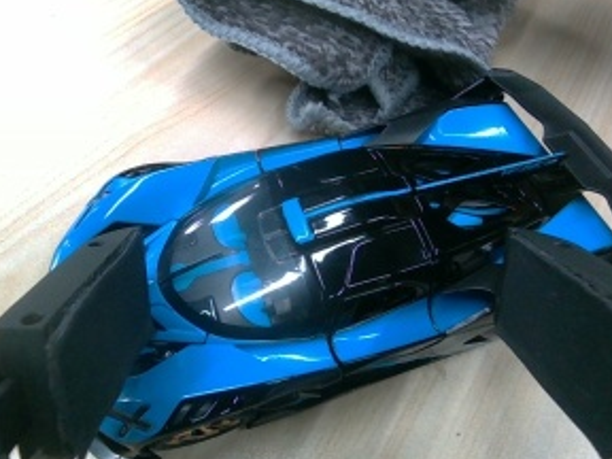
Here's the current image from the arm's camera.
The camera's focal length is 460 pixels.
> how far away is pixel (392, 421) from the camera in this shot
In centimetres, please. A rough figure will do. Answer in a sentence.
The z-distance from the camera to pixel (392, 421) is 12 centimetres.
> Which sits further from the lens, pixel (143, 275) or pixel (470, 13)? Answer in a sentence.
When pixel (470, 13) and pixel (143, 275) are compared by camera distance, the farther is pixel (470, 13).
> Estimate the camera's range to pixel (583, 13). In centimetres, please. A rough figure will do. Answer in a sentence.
The estimated depth of pixel (583, 13) from the camera is 22 centimetres.
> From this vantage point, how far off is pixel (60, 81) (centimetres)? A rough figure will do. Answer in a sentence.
The camera's distance to pixel (60, 81) comes out to 16 centimetres.
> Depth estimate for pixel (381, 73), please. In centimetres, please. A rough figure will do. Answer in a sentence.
The estimated depth of pixel (381, 73) from the camera is 15 centimetres.
